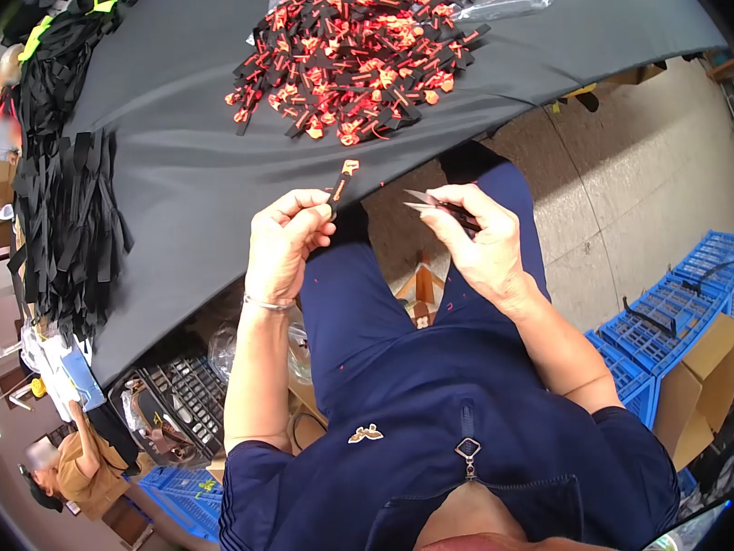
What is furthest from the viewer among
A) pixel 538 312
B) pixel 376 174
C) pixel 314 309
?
pixel 314 309

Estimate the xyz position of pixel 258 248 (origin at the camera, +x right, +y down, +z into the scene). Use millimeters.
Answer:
(-102, -25, 252)

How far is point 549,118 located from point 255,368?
1.27m

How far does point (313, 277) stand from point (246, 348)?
17.4 centimetres

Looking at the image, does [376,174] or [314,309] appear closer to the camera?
[376,174]

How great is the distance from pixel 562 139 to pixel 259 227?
47.09 inches

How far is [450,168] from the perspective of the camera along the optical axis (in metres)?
0.61

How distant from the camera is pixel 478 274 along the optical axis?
24.3cm

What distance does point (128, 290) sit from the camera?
40.3cm

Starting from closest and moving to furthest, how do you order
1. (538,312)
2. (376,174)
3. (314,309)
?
(538,312) → (376,174) → (314,309)

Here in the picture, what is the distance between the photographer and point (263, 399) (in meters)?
0.29

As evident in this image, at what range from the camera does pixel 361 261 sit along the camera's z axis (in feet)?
1.39

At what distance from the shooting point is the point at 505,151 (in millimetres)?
906

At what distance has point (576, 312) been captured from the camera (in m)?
0.98

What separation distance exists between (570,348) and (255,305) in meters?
0.34

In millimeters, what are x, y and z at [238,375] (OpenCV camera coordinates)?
(-142, 112, 276)

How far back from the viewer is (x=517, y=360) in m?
0.31

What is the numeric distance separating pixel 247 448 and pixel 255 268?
20.2 centimetres

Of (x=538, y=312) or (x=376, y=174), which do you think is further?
(x=376, y=174)

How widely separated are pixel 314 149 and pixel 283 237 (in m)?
0.12

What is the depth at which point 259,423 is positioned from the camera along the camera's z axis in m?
0.29

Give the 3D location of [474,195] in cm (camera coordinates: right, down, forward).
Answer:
(9.4, -6.9, 22.8)
